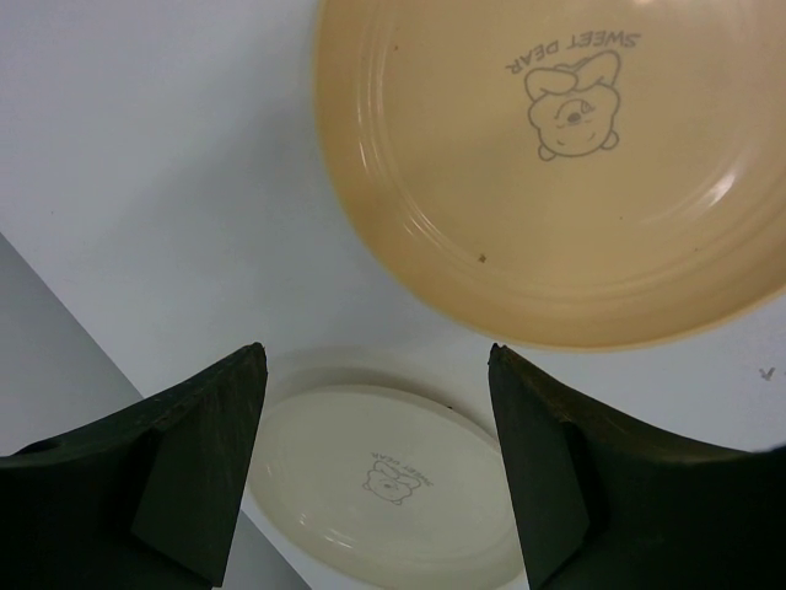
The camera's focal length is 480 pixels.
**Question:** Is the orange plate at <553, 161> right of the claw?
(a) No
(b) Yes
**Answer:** b

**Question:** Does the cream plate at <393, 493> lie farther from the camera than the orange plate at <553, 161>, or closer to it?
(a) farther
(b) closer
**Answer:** a

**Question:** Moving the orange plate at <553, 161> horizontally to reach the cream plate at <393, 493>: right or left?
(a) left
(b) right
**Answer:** a

